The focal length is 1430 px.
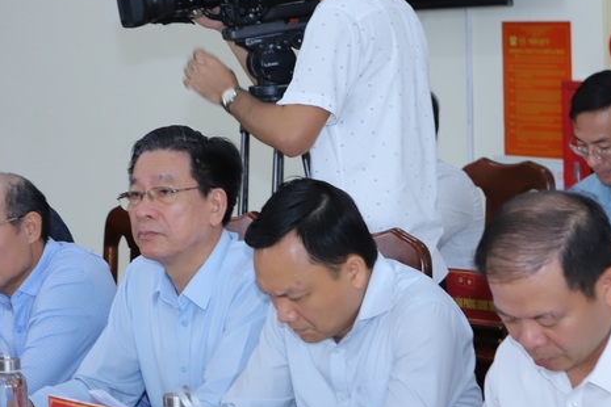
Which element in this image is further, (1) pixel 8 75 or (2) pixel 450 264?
(1) pixel 8 75

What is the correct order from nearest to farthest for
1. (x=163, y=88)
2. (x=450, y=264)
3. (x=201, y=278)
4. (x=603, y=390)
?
(x=603, y=390) < (x=201, y=278) < (x=450, y=264) < (x=163, y=88)

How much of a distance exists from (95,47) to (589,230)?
3940 mm

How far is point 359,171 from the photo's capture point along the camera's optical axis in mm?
2795

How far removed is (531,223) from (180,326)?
0.83 meters

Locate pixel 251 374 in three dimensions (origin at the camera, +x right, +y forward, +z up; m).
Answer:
(-0.09, 2.28, -0.27)

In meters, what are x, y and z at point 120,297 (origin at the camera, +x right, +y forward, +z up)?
(-0.33, 2.56, -0.17)

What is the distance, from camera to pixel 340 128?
2799 mm

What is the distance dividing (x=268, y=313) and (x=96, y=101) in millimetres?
3345

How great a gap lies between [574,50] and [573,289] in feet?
8.27

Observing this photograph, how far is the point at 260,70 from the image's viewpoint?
124 inches

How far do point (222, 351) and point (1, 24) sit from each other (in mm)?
3758

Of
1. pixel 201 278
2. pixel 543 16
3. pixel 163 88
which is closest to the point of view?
pixel 201 278

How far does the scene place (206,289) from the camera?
8.06ft

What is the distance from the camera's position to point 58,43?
224 inches

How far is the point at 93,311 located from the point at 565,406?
43.0 inches

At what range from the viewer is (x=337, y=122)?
2.80 meters

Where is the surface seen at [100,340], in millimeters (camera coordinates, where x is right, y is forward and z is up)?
(-372, 2591, -250)

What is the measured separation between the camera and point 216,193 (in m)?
2.47

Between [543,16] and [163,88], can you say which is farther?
[163,88]

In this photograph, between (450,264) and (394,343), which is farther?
(450,264)

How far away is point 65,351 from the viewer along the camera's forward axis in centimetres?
267

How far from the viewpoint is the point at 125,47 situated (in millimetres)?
5450
